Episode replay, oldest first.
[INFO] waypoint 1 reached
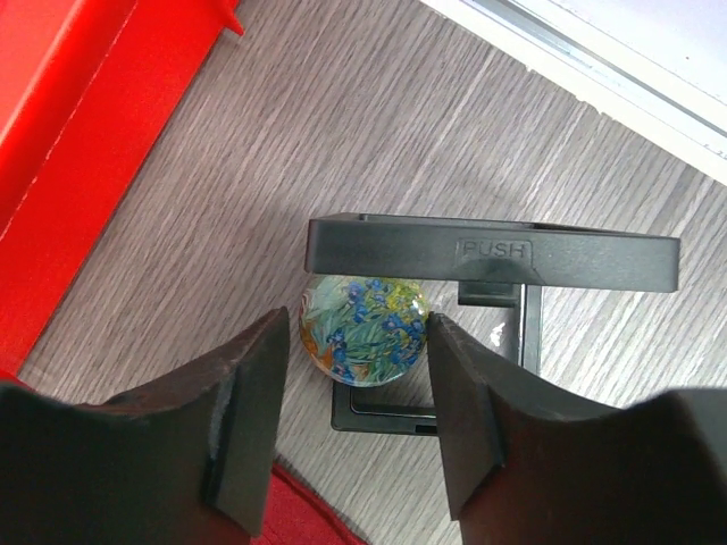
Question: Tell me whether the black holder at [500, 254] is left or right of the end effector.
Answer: right

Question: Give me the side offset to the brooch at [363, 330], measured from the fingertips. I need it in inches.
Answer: right: 0.1 inches

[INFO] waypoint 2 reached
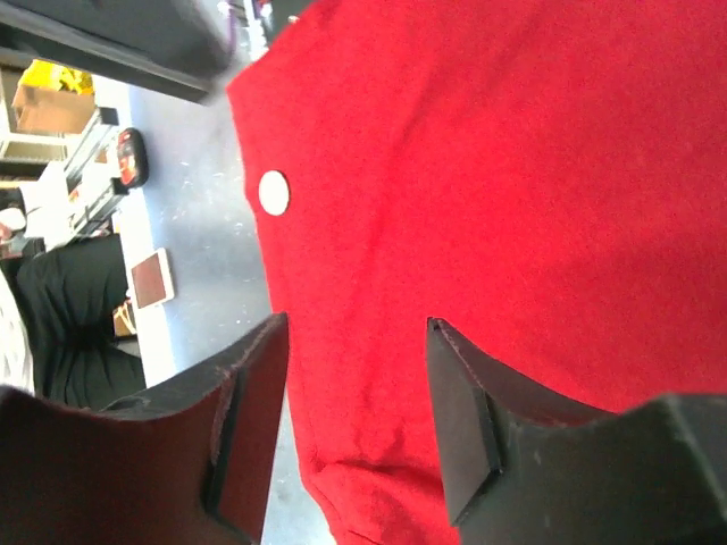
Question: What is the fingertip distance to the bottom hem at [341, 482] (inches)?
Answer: 11.5 inches

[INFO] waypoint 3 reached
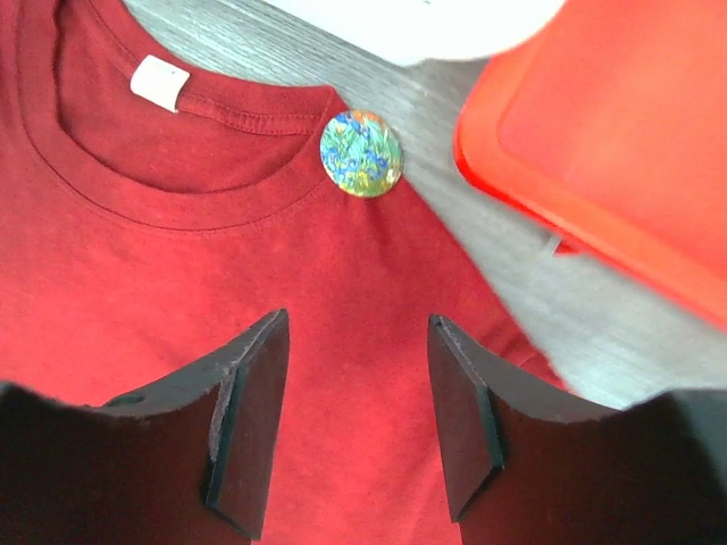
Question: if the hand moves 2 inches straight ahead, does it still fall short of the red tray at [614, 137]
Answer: yep

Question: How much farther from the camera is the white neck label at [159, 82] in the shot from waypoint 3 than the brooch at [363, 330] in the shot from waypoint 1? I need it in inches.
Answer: 3.6 inches

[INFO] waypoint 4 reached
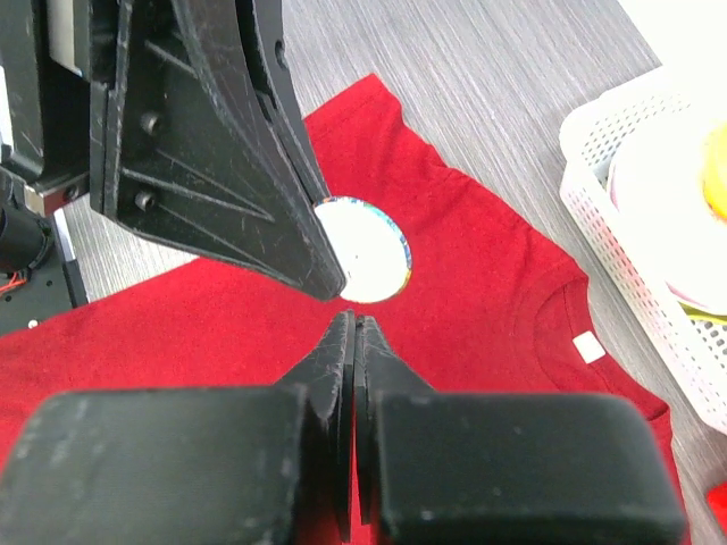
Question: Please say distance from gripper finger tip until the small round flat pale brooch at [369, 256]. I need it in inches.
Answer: 0.9 inches

